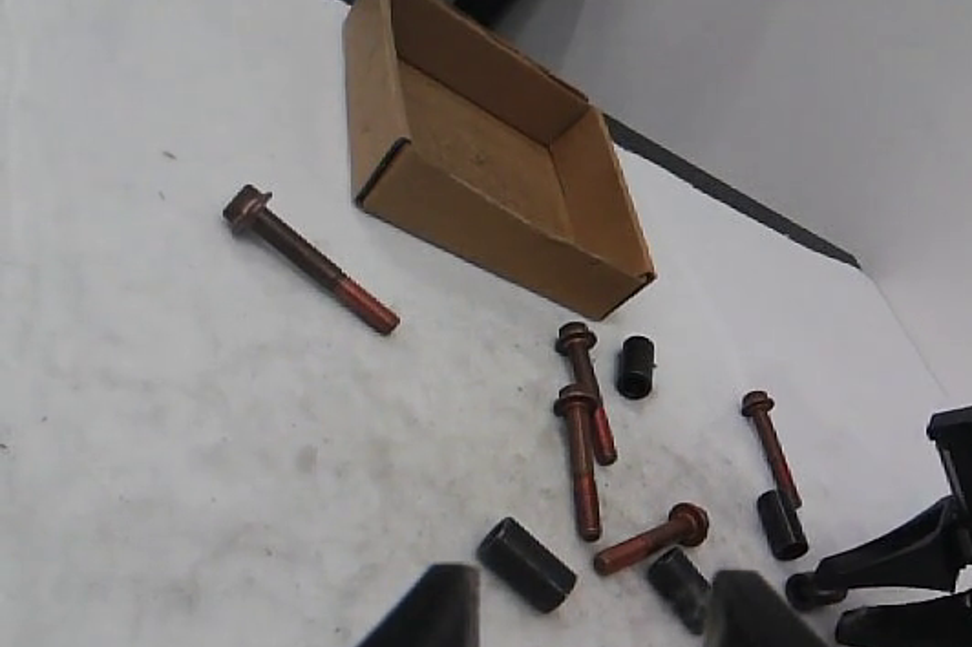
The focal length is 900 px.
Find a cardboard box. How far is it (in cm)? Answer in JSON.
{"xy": [490, 159], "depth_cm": 50.3}
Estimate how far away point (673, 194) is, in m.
0.680
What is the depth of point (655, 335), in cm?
51.7
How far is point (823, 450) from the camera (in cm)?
58.1
